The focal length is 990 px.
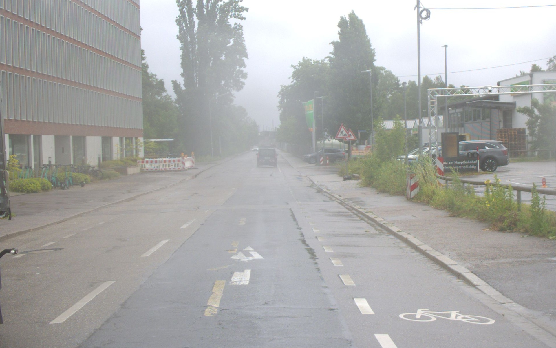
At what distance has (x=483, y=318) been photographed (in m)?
9.39

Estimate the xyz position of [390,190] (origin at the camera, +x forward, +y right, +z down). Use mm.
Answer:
(36402, 4197, 742)

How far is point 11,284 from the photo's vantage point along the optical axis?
880 centimetres

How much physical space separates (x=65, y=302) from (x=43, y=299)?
16.0 inches

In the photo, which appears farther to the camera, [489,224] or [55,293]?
[489,224]

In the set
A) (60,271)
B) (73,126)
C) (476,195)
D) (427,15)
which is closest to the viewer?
(60,271)

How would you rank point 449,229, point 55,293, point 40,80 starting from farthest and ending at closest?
point 40,80
point 449,229
point 55,293

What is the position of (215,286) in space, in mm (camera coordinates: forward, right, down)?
(10943, -667, 1264)

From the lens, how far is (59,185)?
48.2 metres

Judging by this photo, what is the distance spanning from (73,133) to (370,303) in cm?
7029

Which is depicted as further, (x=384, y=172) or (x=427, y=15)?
(x=384, y=172)

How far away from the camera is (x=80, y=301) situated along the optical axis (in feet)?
32.3

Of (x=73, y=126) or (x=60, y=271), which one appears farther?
(x=73, y=126)

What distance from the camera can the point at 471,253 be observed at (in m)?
14.6

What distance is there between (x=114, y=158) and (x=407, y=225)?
2410 inches

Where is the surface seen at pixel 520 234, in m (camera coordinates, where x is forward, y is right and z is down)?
(16.85, 4.15, 1.07)

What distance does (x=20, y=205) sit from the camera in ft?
29.3

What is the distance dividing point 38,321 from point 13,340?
0.93 meters

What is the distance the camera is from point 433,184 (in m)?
30.1

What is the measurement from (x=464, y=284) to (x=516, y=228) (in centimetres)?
664

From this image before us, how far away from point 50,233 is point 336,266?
9.24 meters

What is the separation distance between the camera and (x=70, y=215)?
27188 mm

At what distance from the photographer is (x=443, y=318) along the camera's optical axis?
9.33 meters
